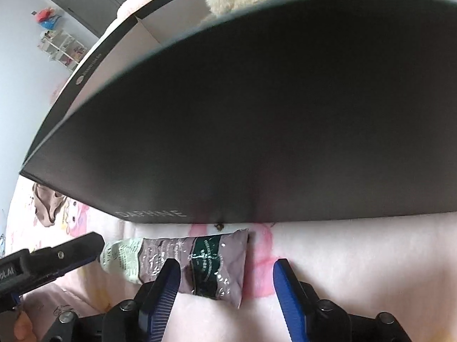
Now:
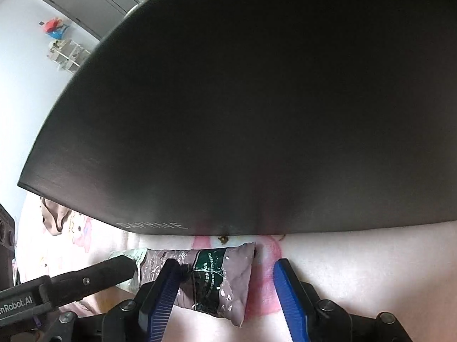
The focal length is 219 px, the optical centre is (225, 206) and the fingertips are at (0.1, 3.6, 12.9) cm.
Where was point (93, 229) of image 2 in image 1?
[88, 219]
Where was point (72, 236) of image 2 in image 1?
[67, 226]
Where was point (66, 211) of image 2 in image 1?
[59, 202]
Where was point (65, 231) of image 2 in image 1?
[58, 222]
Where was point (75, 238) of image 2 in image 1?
[69, 229]
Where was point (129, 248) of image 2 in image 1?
[125, 238]
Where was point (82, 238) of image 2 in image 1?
[77, 228]
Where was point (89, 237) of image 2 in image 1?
[84, 227]
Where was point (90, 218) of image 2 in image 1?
[87, 208]
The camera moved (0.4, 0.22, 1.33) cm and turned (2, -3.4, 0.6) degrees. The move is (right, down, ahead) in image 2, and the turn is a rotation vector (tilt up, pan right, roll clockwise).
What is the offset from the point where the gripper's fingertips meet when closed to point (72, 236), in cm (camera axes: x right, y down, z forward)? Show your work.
Same point in image 1: (67, 226)
Lens distortion: too large to triangulate
Estimated depth: about 21.4 cm
Right of the camera: about -18.3 cm
Down from the camera: about 3.6 cm
Offset = (right, down, depth) - fingertips = (-18.3, 3.6, 21.4) - (0.1, 3.6, 12.9) = (-18.4, 0.0, 8.5) cm
Between the fingers? no
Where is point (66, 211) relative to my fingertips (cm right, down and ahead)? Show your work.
Same point in image 1: (59, 202)
Lens distortion: too large to triangulate
Estimated depth: about 24.2 cm
Right of the camera: about -21.9 cm
Down from the camera: about 0.7 cm
Offset = (right, down, depth) - fingertips = (-21.9, 0.7, 24.2) - (0.1, 3.6, 12.9) = (-22.0, -2.9, 11.3) cm
Between the fingers? no
